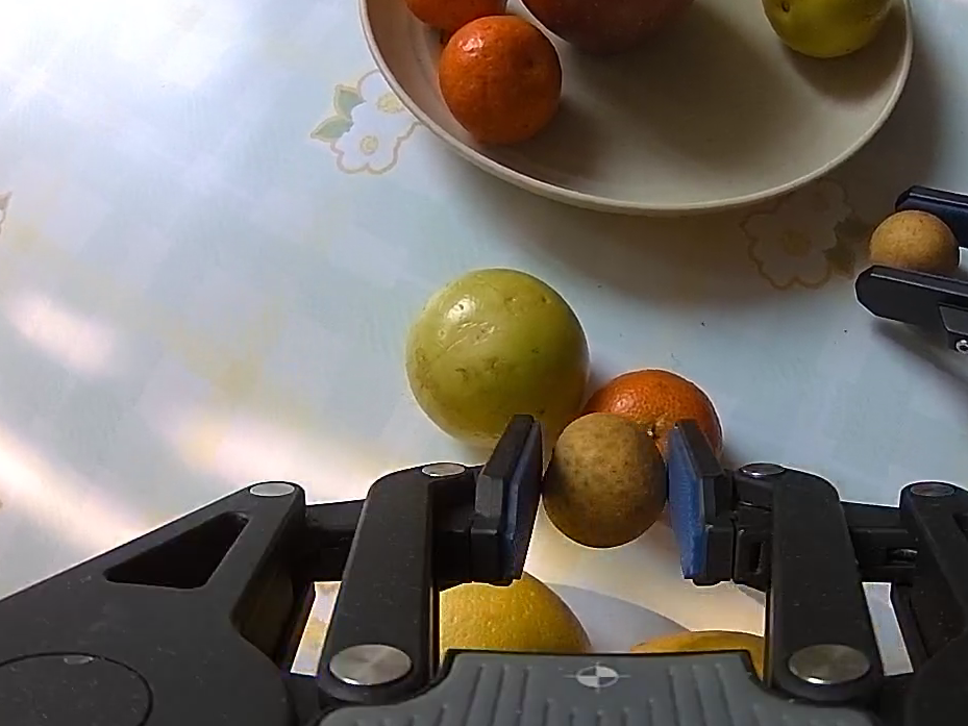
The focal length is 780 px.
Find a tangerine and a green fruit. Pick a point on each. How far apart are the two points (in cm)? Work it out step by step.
Tangerine: pixel (500, 65), depth ≈ 20.4 cm
Green fruit: pixel (495, 347), depth ≈ 16.8 cm
Offset in the image plane ≈ 7.1 cm
Depth offset = 20.4 - 16.8 = 3.6 cm
Total distance = √(offset in the image plane² + depth offset²) = √(7.1² + 3.6²) = 8.0 cm
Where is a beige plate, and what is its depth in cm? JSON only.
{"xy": [709, 117], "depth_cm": 23.8}
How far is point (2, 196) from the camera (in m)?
0.211
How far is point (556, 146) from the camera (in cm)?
22.9
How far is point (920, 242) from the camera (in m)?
0.206
